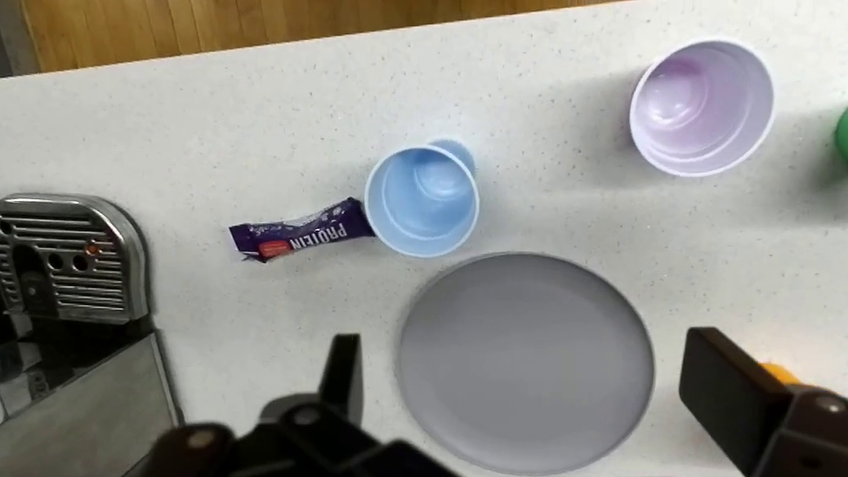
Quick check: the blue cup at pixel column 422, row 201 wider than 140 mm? No
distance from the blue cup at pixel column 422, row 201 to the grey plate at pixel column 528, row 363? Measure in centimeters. 21.2 cm or so.
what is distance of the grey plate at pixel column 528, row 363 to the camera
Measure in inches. Estimated at 24.6 in.
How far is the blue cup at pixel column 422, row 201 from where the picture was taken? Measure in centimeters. 53.3 cm, roughly.
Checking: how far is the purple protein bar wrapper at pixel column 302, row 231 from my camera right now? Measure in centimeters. Approximately 59.8 cm.
